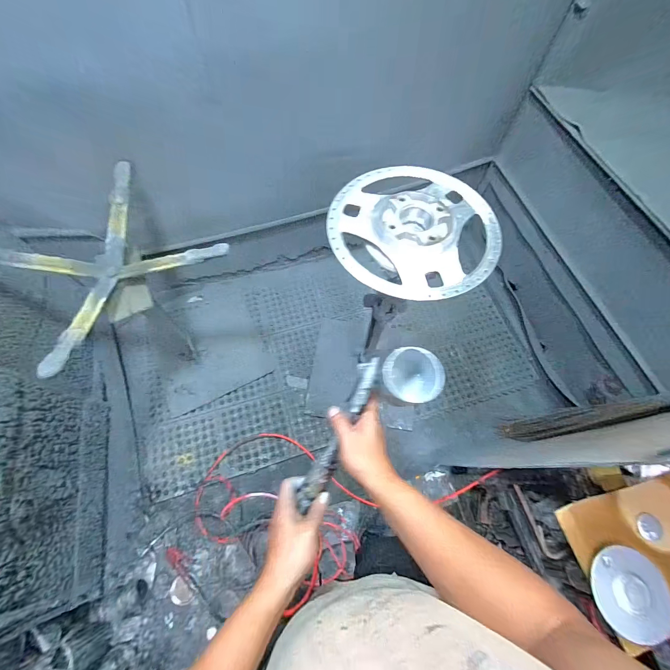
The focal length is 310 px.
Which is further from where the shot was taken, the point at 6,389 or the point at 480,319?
the point at 480,319

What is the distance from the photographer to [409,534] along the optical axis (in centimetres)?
38.5

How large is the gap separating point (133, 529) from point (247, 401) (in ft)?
2.00

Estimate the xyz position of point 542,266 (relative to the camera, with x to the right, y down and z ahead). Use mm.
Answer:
(948, -312, 1407)

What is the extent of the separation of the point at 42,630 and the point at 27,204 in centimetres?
135.7

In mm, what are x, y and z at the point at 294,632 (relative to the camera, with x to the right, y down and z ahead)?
(-45, 334, 346)

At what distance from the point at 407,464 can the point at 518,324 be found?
0.90 m

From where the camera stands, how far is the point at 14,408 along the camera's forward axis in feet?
2.93

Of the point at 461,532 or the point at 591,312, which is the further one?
the point at 591,312

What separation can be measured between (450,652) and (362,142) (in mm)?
1682

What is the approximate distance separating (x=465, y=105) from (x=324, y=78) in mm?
613

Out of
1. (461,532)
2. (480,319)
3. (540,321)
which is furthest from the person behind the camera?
(480,319)

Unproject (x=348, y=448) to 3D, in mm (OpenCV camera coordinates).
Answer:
(19, 160, 433)

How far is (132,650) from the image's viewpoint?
3.284 ft

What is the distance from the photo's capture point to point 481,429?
1449 mm

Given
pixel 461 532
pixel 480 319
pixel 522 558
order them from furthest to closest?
pixel 480 319 > pixel 522 558 > pixel 461 532

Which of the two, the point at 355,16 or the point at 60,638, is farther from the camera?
the point at 355,16

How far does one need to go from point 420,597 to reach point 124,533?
1.27 m

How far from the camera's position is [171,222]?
141.6 cm

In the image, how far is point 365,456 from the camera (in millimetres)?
429

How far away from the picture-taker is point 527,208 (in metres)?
1.38

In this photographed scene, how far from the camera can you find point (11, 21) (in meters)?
0.94

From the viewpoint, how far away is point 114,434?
51.19 inches
